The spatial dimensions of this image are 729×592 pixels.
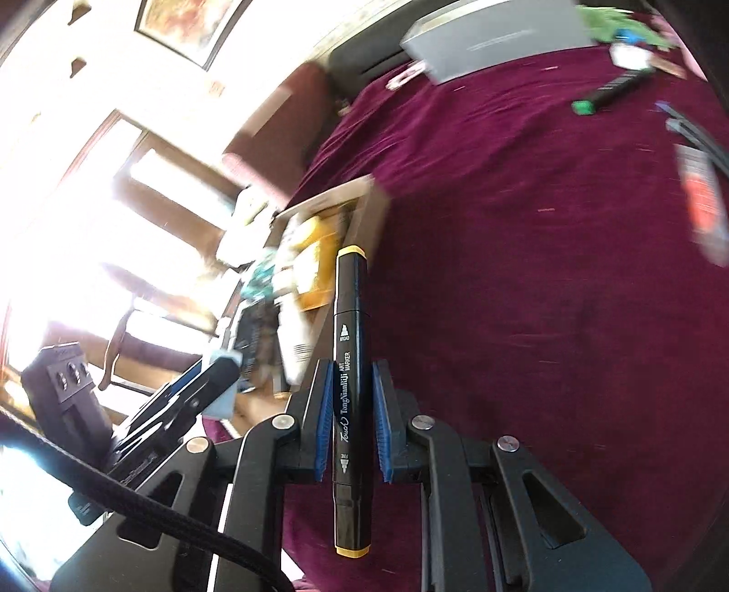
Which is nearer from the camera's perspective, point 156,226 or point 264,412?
point 264,412

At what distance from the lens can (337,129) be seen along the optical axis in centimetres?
52.9

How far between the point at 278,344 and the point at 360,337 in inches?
7.90

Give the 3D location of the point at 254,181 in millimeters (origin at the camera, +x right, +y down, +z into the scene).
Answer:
(-489, -608, 1295)

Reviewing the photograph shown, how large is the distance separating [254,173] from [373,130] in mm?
1022

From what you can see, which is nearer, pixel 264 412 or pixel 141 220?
pixel 264 412

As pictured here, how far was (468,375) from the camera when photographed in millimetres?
161

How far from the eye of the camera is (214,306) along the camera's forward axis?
1.586 meters

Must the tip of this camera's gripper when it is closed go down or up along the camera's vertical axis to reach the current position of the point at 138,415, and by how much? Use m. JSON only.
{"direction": "down", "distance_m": 0.058}

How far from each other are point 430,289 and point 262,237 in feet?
6.027

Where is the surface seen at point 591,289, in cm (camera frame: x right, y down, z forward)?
(14.3, -0.6, 12.1)

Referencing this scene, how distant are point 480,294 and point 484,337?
3.1cm

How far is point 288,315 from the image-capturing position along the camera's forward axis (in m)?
0.278

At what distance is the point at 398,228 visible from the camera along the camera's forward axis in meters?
0.268

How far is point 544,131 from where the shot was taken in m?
0.179

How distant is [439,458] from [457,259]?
0.561ft

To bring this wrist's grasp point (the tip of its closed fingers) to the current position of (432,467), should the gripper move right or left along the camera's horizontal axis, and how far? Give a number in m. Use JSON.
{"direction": "right", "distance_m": 0.019}

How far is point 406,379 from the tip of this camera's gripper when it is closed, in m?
0.076

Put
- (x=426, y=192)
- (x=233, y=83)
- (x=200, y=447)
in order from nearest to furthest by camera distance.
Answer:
1. (x=200, y=447)
2. (x=426, y=192)
3. (x=233, y=83)

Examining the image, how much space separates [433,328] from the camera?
19.5 cm

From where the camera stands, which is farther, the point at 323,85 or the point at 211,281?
the point at 211,281

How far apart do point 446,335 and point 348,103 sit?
1.642 meters

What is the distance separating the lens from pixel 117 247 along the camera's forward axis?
213.3 centimetres

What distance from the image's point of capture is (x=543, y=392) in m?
0.122

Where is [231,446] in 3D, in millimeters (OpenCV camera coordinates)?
(-35, 44, 70)

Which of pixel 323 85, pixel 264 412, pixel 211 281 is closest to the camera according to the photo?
pixel 264 412

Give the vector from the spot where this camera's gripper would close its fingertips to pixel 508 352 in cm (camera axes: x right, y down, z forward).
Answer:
(9.4, -0.5, 1.9)
